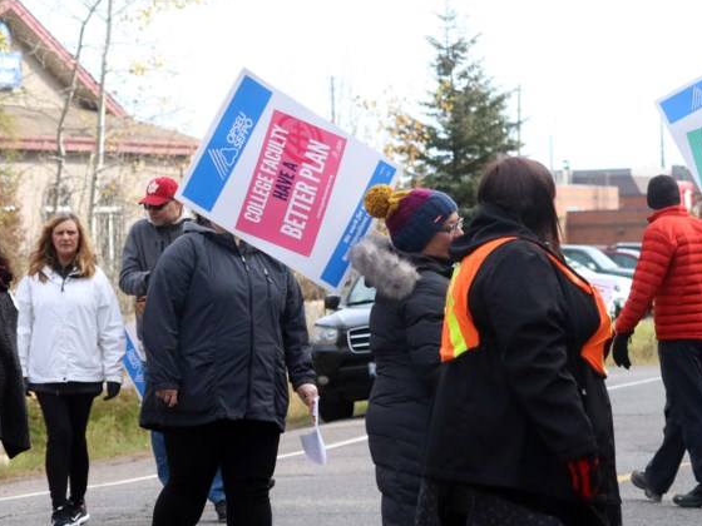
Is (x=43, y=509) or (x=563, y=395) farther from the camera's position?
(x=43, y=509)

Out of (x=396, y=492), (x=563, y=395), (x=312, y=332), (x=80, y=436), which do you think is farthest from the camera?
(x=312, y=332)

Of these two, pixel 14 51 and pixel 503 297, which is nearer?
pixel 503 297

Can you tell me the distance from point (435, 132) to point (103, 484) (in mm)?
35850

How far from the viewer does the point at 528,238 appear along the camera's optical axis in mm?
4730

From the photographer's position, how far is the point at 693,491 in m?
10.3

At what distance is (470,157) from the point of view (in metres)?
50.0

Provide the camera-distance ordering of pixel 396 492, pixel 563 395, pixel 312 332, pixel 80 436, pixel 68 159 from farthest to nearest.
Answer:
pixel 68 159 → pixel 312 332 → pixel 80 436 → pixel 396 492 → pixel 563 395

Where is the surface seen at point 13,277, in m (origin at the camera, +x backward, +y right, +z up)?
(-7.42, -1.46, -0.06)

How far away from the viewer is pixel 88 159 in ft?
111

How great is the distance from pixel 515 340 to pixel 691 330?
5.80 meters

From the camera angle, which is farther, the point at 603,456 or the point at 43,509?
the point at 43,509

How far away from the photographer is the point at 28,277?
10.5m

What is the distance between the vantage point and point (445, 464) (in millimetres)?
4739

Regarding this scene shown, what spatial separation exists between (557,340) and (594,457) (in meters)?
0.33

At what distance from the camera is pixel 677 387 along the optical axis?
10175mm

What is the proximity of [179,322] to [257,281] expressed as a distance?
39 cm

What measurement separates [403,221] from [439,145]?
43.2 meters

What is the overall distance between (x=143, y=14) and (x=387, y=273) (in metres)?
20.8

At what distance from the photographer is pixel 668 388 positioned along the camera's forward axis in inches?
403

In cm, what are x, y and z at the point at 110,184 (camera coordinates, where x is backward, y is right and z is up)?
(-2950, -413, 135)

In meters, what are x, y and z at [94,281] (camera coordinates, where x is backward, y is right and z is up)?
(-10.51, -1.57, -0.11)

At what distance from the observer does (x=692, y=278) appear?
33.3 ft
